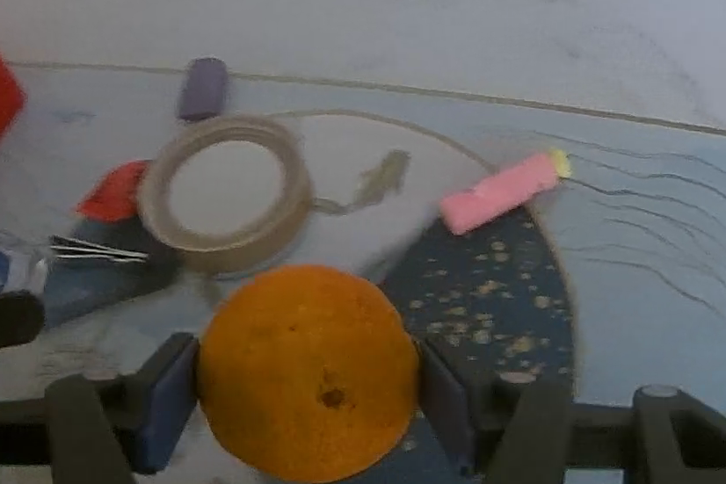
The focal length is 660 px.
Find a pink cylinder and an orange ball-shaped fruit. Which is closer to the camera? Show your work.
Pink cylinder: at (518, 184), depth ~ 26.6 cm
Orange ball-shaped fruit: at (308, 363), depth ~ 12.1 cm
Comparison: 12.1 < 26.6
Closer: orange ball-shaped fruit
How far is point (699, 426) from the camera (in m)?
0.075
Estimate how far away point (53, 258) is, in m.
0.308
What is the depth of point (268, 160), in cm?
29.2
